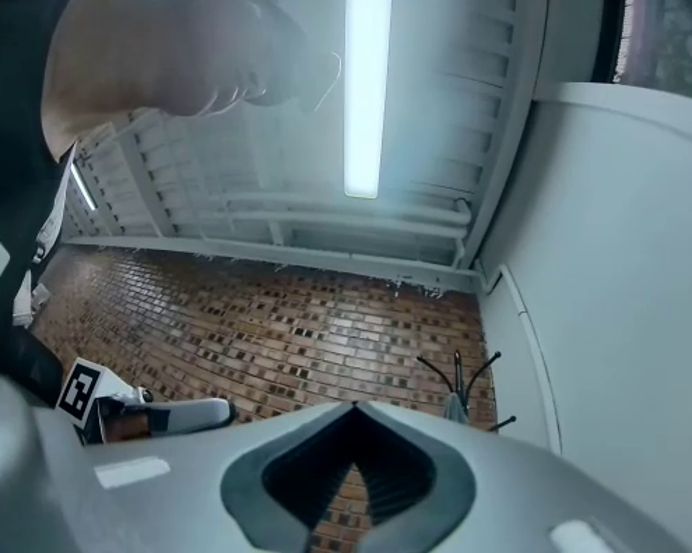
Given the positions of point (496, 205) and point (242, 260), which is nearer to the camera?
point (496, 205)

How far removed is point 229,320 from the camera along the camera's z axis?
1.259 meters

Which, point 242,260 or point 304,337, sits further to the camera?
point 242,260

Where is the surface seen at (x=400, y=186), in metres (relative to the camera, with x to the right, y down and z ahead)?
(0.395, -0.670, 1.474)

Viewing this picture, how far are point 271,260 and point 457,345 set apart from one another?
4.894 feet

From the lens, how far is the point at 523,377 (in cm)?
70.1

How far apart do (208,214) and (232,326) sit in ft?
3.860

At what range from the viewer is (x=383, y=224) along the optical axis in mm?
1418

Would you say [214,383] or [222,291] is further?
[222,291]

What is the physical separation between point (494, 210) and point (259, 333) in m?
1.711

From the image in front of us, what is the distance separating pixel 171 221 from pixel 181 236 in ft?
0.776

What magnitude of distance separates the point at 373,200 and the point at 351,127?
0.482 m

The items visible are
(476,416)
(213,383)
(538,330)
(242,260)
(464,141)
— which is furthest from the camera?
(242,260)

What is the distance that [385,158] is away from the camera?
4.484 feet

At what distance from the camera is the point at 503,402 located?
2.544ft

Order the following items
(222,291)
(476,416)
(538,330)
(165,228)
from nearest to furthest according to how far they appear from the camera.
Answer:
(538,330)
(476,416)
(222,291)
(165,228)

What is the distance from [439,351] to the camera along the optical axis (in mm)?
1085

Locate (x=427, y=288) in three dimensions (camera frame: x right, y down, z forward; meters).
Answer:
(0.582, 0.080, 1.445)

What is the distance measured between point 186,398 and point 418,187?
6.542ft

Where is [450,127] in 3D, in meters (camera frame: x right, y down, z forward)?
(0.653, -0.969, 1.124)

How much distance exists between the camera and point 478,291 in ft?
4.469

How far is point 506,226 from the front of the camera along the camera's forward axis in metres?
1.110

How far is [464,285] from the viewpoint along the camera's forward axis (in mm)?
1467
